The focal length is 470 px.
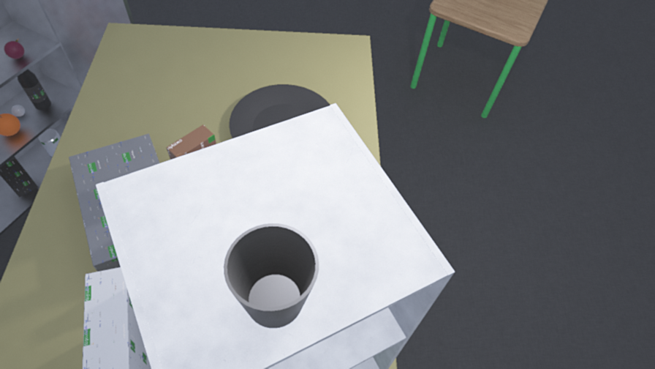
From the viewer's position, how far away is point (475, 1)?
206.8 centimetres

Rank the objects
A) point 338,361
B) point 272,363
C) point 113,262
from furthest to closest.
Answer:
1. point 113,262
2. point 338,361
3. point 272,363

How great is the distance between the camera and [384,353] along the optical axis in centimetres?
79.9

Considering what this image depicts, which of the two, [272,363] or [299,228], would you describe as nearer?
[272,363]

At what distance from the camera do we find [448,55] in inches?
100.66

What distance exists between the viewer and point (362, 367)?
0.858 metres

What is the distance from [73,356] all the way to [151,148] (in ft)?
1.461

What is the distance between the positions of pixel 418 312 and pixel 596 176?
1.908 metres

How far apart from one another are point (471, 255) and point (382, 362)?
1.151 metres

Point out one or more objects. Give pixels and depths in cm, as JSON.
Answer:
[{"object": "cup", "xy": [271, 272], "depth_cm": 47.3}]

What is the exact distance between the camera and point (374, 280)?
19.08 inches

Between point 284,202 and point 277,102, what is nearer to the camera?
point 284,202

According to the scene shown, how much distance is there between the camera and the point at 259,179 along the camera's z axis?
547 millimetres

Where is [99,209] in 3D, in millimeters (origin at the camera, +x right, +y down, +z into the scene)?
(-465, 50, 962)

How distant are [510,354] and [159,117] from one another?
1398mm

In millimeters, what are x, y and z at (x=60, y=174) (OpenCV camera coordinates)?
(-604, -22, 1063)

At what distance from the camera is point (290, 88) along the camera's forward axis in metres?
1.238

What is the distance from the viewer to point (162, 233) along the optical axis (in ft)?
1.641
